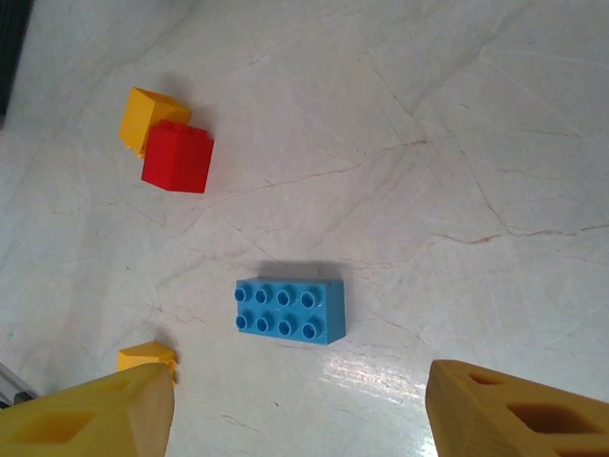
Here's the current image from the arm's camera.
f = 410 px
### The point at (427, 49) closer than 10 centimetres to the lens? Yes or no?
No

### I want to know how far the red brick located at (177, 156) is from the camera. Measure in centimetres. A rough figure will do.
26 centimetres

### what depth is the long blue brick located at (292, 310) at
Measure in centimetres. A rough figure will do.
22 centimetres

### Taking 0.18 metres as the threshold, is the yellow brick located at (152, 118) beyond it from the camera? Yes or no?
Yes

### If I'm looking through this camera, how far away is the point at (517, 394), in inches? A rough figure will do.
3 inches

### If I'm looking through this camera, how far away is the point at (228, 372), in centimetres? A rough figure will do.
28 centimetres

